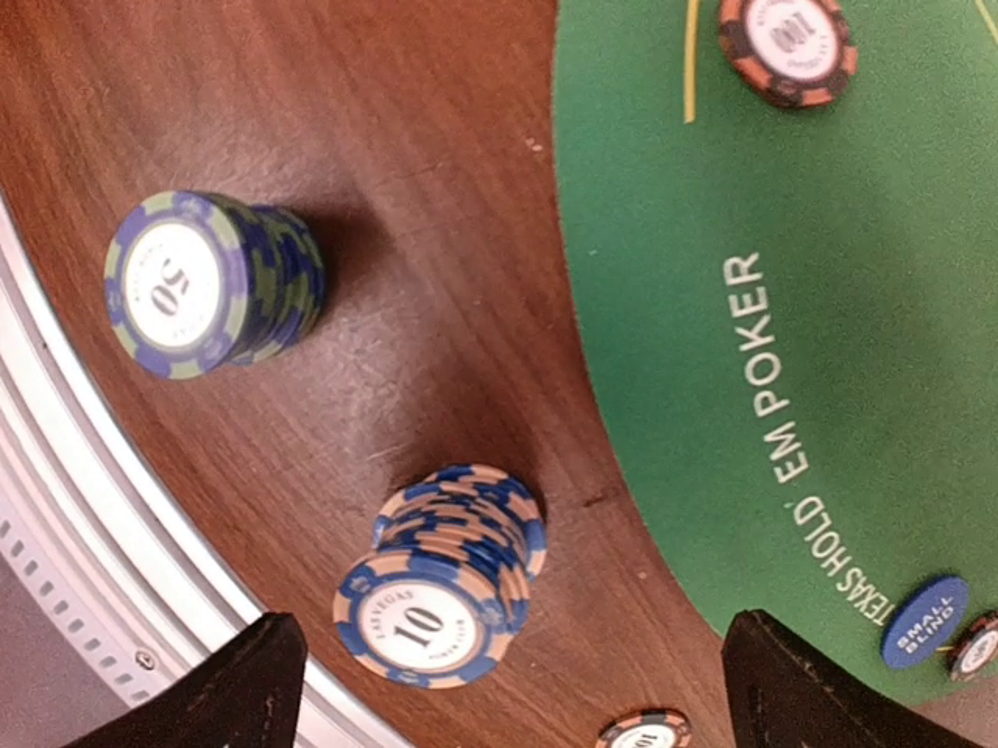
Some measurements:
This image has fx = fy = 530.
To get the tool pointing straight at the chip located at (x=791, y=47), which way do I go and by how much? Tell me briefly. -> Shift it 71 mm right and 121 mm up.
Tell me how far into the scene the chip located at (x=791, y=47) sits, measured from the camera. Tell me briefly. -> Roughly 104 mm from the viewpoint.
